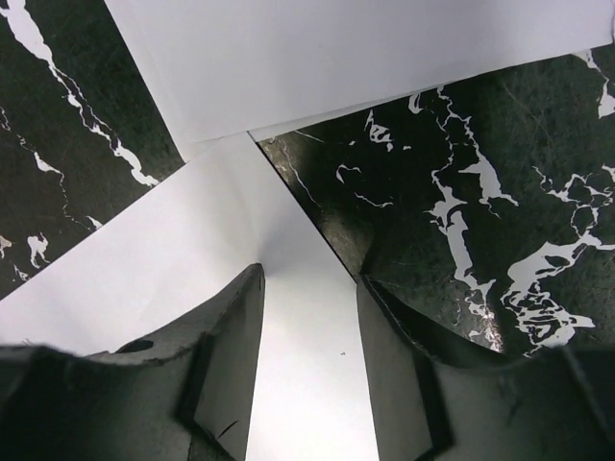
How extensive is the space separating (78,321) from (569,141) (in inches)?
9.09

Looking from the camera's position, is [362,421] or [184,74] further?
[362,421]

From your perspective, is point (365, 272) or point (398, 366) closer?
point (398, 366)

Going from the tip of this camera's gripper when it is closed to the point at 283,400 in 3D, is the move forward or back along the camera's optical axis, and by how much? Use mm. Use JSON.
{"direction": "forward", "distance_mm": 49}

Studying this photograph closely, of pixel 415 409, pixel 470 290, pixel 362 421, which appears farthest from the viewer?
pixel 362 421

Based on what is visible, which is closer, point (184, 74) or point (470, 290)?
point (184, 74)

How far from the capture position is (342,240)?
0.143m

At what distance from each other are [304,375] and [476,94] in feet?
0.472

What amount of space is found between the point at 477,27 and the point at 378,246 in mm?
76

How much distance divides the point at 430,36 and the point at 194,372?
0.104 m

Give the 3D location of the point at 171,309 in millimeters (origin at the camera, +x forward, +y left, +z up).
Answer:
(180, 67, -36)

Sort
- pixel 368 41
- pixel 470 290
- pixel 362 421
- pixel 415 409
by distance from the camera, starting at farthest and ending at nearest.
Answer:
pixel 362 421, pixel 470 290, pixel 368 41, pixel 415 409

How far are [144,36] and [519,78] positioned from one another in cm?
11.5

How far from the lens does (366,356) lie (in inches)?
5.14

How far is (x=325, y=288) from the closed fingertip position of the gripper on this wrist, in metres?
0.011

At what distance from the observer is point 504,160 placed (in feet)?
0.385

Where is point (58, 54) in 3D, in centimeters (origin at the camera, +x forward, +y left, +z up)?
(12.8, 8.7, 6.2)

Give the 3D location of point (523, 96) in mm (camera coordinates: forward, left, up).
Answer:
(107, -61, 40)

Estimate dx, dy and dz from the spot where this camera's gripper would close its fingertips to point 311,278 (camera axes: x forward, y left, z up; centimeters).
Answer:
(0.6, -0.2, 0.2)

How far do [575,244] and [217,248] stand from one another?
0.132m

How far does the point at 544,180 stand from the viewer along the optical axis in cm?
11.8

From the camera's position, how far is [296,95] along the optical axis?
12.0cm

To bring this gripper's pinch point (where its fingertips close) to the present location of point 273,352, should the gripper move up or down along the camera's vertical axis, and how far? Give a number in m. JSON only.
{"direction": "down", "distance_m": 0.038}

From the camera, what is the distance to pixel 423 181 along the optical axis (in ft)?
0.413

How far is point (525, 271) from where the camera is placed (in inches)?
5.31

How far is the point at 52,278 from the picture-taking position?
186 millimetres

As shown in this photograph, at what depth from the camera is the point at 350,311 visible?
0.160 meters
